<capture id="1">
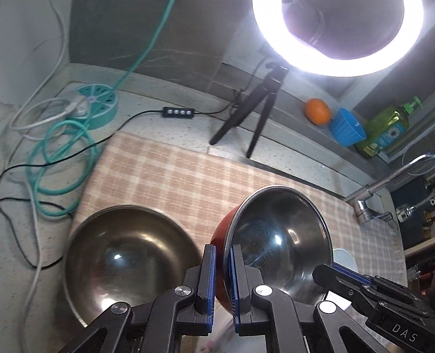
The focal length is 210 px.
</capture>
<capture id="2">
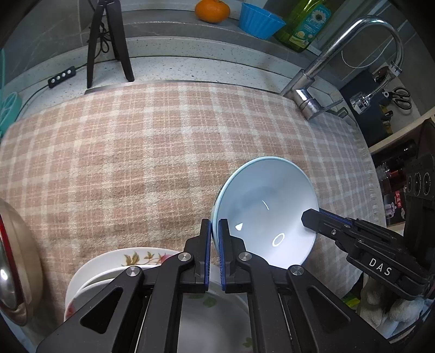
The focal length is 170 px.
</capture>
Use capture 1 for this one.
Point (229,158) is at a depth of 0.43 metres.
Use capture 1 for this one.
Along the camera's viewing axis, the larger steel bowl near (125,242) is 0.21 metres out.
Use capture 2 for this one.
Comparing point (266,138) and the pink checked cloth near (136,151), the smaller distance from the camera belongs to the pink checked cloth near (136,151).
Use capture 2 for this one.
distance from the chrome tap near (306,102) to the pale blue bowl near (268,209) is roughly 0.24 metres
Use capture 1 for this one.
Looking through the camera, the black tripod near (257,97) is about 0.34 metres away.
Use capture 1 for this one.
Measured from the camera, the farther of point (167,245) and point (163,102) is point (163,102).
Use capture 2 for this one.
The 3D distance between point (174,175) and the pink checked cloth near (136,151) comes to 0.05 metres.
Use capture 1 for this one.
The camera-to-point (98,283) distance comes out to 0.18 metres.
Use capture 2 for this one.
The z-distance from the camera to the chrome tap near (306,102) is 0.26 metres.
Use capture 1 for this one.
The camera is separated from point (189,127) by 0.43 metres.
